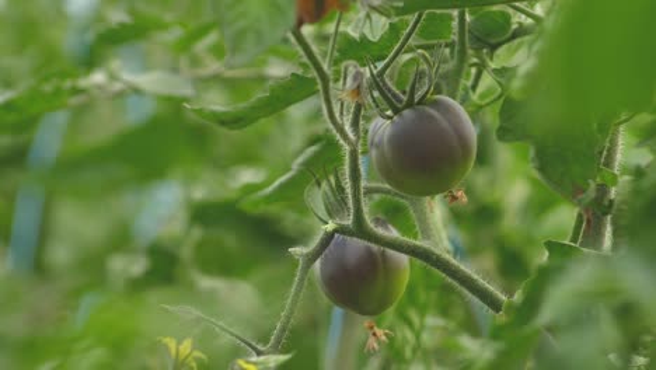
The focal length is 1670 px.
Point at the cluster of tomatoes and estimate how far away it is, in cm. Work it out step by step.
Location: (407, 170)
Edges: (345, 307), (449, 100)
Apparent size = √((449 - 345)² + (307 - 100)²) = 232 px
Actual size ≈ 10.8 cm
Distance = focal length · actual size / apparent size = 1670 · 10.8 / 232 = 77.7 cm
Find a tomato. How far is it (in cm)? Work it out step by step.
Location: (424, 147)
Edges: (373, 163), (475, 132)
Apparent size = √((475 - 373)² + (163 - 132)²) = 107 px
Actual size ≈ 5.0 cm
Distance = focal length · actual size / apparent size = 1670 · 5.0 / 107 = 78.0 cm
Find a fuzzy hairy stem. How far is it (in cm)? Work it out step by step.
Location: (433, 262)
Edges: (335, 224), (505, 299)
Apparent size = √((505 - 335)² + (299 - 224)²) = 186 px
Actual size ≈ 8.7 cm
Distance = focal length · actual size / apparent size = 1670 · 8.7 / 186 = 78.1 cm
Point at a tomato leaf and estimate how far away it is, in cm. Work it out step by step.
Location: (260, 104)
Edges: (199, 117), (316, 84)
Apparent size = √((316 - 199)² + (117 - 84)²) = 122 px
Actual size ≈ 6.2 cm
Distance = focal length · actual size / apparent size = 1670 · 6.2 / 122 = 84.9 cm
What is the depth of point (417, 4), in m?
0.741
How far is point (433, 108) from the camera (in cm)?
77.8
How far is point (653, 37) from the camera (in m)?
0.529
